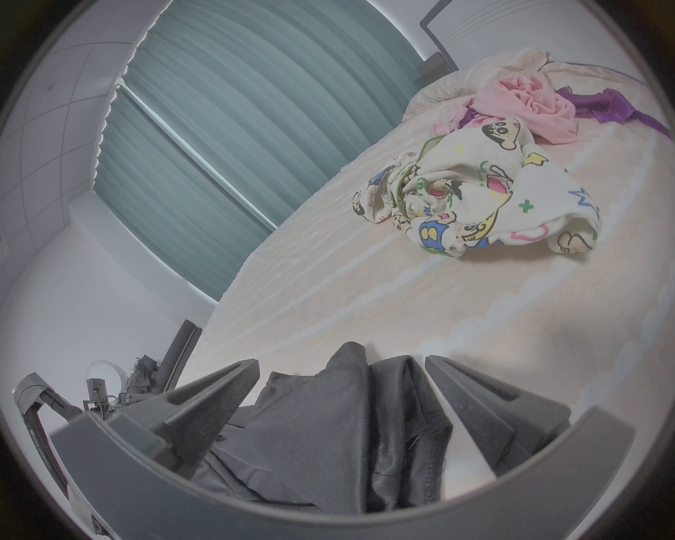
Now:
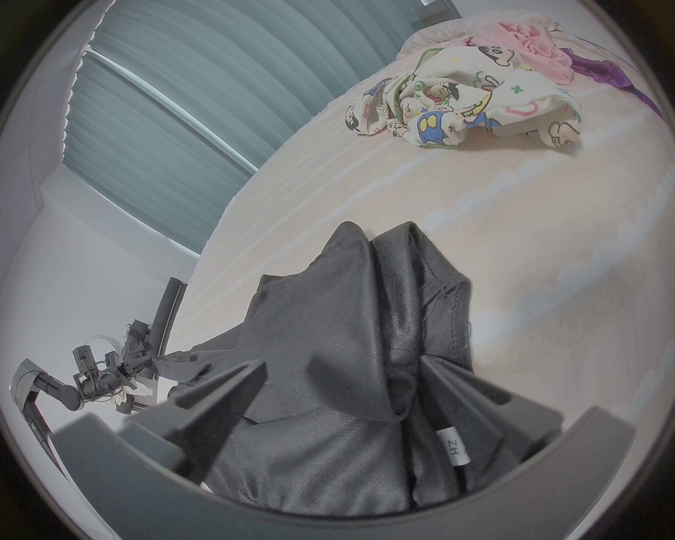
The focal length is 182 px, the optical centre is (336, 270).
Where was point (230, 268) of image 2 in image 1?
[242, 338]
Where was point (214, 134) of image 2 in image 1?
[236, 191]
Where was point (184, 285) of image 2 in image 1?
[197, 329]
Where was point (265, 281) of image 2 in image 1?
[274, 378]
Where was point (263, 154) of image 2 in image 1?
[280, 211]
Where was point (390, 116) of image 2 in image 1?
[395, 205]
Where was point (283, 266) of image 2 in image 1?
[291, 358]
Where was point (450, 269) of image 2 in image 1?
[435, 410]
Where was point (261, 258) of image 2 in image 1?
[271, 340]
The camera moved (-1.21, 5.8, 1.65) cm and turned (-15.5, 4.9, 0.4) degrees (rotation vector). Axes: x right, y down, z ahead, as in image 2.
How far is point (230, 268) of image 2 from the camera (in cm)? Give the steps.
In image 1: (242, 338)
Lens distortion: too large to triangulate
Depth ≈ 37.7 cm
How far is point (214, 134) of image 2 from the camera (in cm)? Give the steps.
In image 1: (236, 191)
Lens distortion: too large to triangulate
Depth ≈ 105.3 cm
